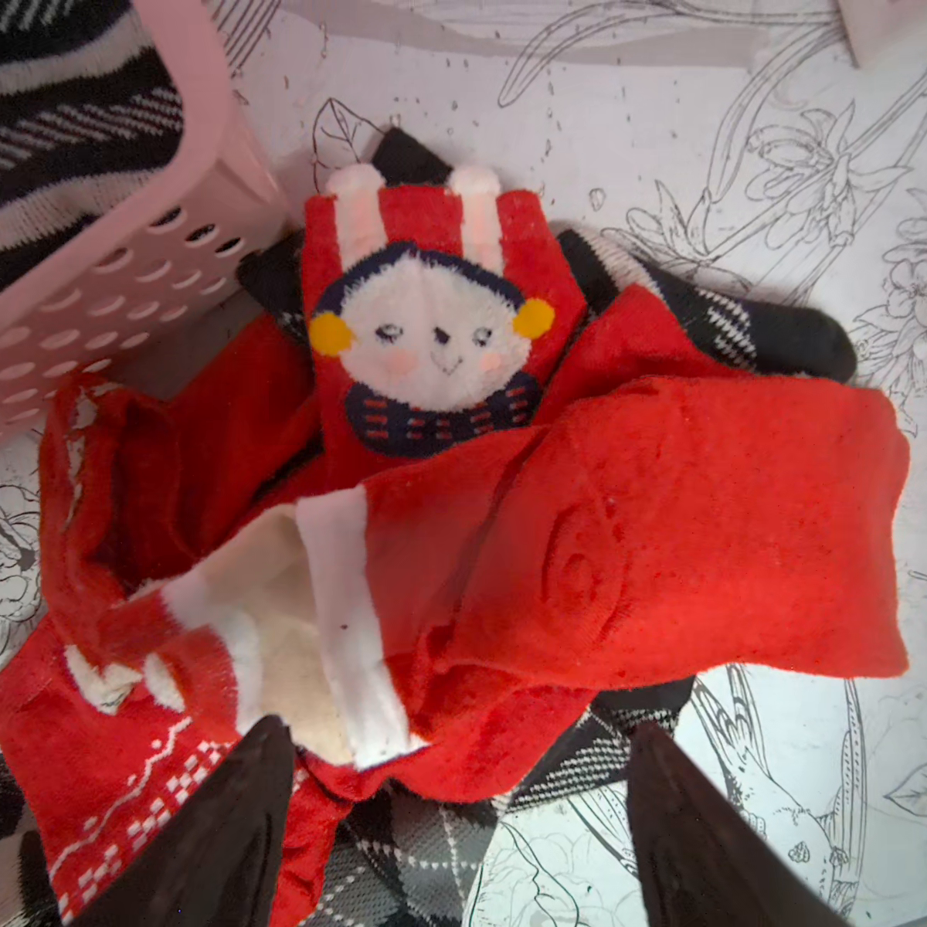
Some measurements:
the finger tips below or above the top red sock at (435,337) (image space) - below
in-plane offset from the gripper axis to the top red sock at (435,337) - left 0.7 cm, then up 5.1 cm
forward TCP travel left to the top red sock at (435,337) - 7.5 cm
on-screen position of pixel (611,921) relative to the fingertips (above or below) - below
